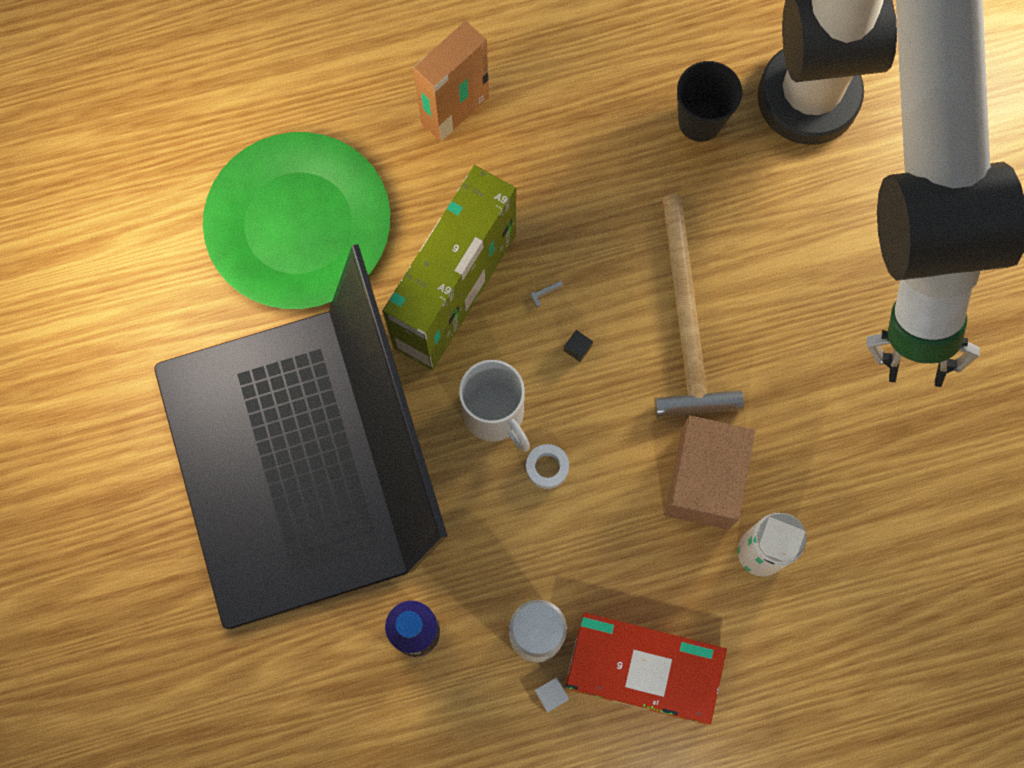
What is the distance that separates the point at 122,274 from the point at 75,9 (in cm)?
39.2

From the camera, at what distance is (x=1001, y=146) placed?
1.93 metres

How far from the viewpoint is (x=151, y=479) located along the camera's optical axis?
5.989ft

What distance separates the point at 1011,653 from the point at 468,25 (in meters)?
1.02

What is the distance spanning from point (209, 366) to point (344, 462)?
0.709ft

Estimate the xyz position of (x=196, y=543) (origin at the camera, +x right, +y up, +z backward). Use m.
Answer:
(-0.395, -0.200, -1.806)

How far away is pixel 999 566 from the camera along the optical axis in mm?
1801

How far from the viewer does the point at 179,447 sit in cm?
182.3

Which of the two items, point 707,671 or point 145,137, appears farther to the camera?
point 145,137

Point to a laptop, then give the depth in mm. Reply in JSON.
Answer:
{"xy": [301, 459], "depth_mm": 1820}

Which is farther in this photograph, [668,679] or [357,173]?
[357,173]

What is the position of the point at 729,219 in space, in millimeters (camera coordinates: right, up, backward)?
(288, 218, -1909)

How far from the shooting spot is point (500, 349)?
186.6cm

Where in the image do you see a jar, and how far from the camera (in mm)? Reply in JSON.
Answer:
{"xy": [772, 544], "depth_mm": 1661}

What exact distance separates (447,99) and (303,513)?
554 millimetres

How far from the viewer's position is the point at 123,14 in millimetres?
1978

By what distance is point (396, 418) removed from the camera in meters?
1.65

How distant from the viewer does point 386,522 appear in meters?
1.80
